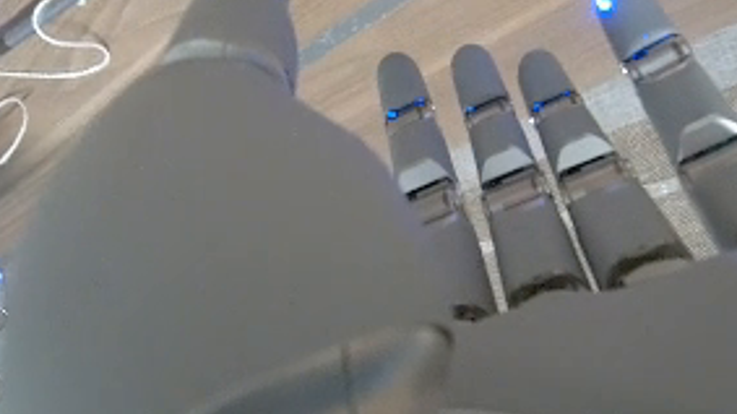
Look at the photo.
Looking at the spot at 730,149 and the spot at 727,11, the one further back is the spot at 727,11.
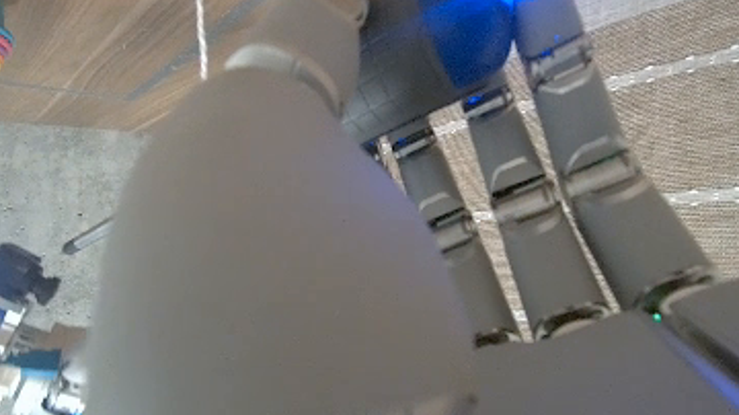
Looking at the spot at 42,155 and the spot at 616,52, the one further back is the spot at 42,155.
